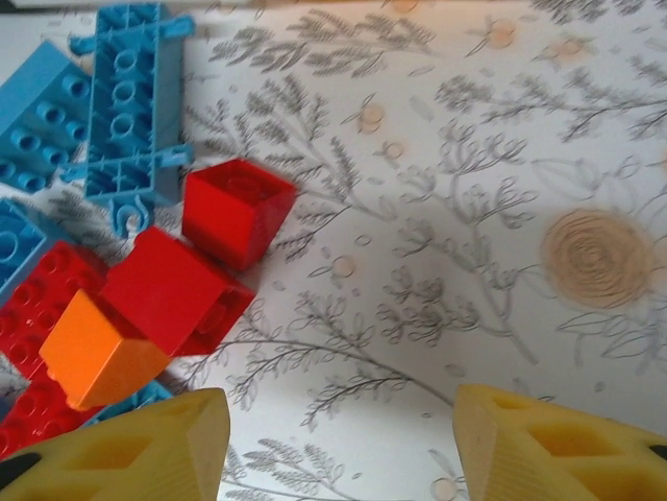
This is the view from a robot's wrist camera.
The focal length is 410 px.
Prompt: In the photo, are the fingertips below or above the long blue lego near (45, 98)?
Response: Below

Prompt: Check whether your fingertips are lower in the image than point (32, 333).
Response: Yes

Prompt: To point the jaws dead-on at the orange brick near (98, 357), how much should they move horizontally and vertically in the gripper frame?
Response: Left 0.083 m, down 0.020 m

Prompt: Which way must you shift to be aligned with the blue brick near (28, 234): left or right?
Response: Left

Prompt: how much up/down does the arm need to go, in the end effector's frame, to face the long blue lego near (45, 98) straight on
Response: Up 0.058 m

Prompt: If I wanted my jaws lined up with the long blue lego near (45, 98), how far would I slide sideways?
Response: Left 0.126 m

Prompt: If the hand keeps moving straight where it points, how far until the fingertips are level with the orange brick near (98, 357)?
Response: 0.041 m

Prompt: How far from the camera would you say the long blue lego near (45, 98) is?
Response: 0.173 m

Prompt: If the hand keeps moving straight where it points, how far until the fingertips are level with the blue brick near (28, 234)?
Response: 0.089 m

